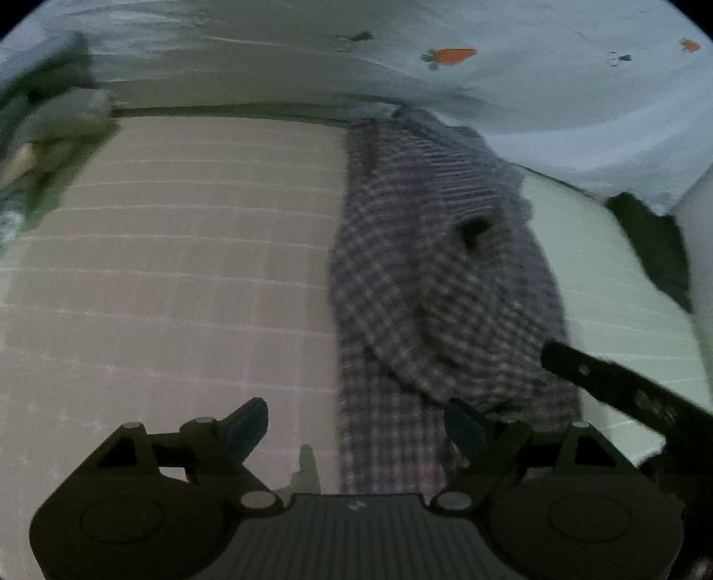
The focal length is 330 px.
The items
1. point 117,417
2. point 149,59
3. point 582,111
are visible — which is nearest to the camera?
point 117,417

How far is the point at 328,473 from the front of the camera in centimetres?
22.1

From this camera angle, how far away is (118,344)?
0.23 m

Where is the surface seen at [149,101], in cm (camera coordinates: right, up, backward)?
(-32.4, 31.7, -35.8)

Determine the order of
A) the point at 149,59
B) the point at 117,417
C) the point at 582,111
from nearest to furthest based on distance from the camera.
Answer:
1. the point at 117,417
2. the point at 149,59
3. the point at 582,111

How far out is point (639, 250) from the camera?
0.54 m

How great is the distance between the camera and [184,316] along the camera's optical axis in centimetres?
25.6

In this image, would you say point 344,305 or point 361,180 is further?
point 361,180

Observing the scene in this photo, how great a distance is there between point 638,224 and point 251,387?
0.81m

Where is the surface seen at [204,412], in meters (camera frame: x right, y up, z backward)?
(-0.117, -0.077, -0.221)

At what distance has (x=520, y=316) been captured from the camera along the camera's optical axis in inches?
10.81

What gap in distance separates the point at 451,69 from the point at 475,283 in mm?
289

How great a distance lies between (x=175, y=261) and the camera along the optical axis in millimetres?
280

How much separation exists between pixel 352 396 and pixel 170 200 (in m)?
0.29

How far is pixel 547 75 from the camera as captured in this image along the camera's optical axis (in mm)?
317

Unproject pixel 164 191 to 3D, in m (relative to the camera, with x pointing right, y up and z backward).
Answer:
(-0.229, 0.136, -0.321)

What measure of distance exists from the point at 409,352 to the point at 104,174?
43.5cm

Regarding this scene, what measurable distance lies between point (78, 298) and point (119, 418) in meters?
0.13

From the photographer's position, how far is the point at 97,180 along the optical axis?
30.7cm

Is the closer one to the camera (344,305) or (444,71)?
(344,305)

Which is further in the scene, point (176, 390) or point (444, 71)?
point (444, 71)

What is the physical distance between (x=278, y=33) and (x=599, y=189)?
0.62 metres

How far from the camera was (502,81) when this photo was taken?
1.116ft
